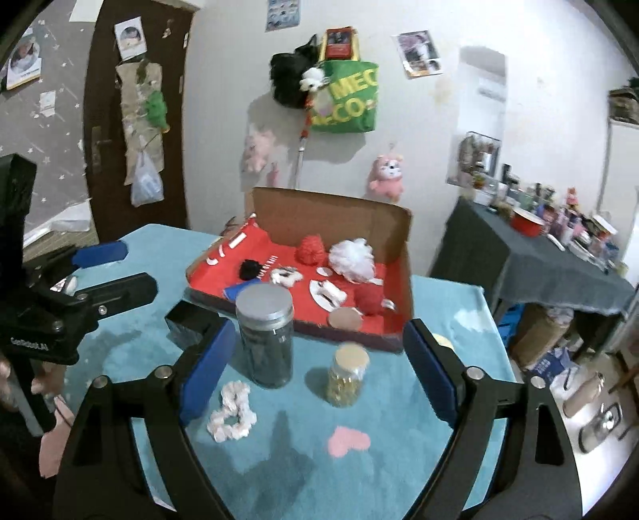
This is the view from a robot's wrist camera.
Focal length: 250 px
Q1. Should the photographer's focus distance for the white fluff wad at (351, 261) be set nearer or farther compared with that for the tall jar at (264, 306)?
A1. Farther

Q2. A robot reported the tall jar at (264, 306) as the more distant object compared with the white fluff wad at (351, 261). Was that report accurate?
A2. No

